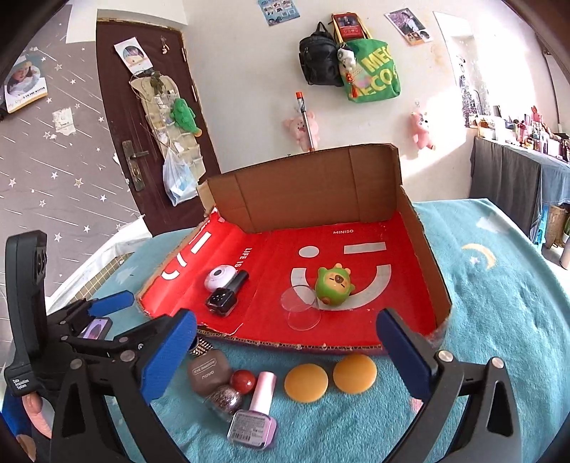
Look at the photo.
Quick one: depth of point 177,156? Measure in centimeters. 101.3 cm
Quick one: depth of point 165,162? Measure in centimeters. 98.2 cm
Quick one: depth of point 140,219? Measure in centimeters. 79.6 cm
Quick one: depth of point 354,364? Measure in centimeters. 16.2 cm
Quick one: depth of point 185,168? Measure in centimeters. 101.1 cm
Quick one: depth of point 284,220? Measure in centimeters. 42.1 cm
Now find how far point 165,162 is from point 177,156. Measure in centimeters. 7.6 cm
